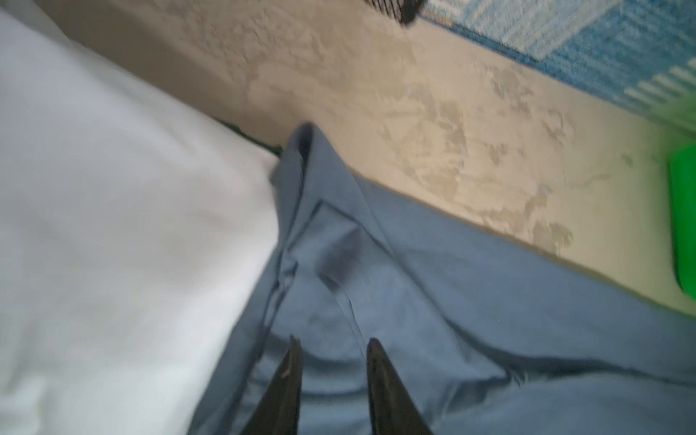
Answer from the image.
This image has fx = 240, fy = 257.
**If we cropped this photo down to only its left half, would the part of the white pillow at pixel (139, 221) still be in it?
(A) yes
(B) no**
(A) yes

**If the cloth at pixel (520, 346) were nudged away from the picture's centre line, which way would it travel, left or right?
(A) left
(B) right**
(B) right

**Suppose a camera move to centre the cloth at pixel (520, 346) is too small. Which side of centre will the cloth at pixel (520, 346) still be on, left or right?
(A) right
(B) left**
(A) right

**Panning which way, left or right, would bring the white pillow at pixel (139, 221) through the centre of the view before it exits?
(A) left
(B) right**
(A) left

